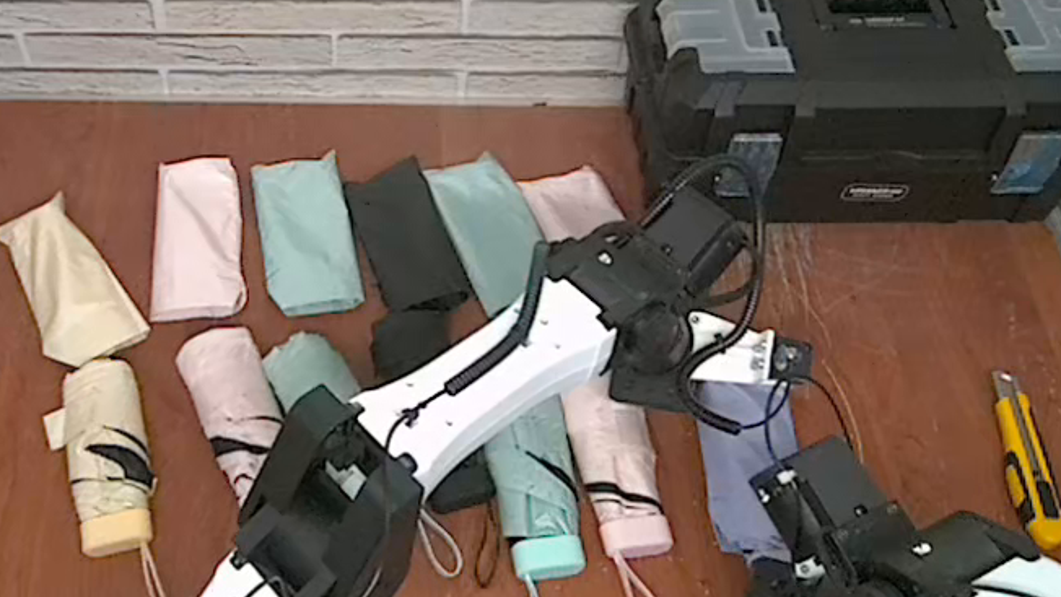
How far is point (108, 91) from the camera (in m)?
1.257
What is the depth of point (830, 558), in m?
0.685
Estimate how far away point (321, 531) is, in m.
0.685
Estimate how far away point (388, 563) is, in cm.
66.6
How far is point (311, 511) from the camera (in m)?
0.693
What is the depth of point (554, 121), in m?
1.235
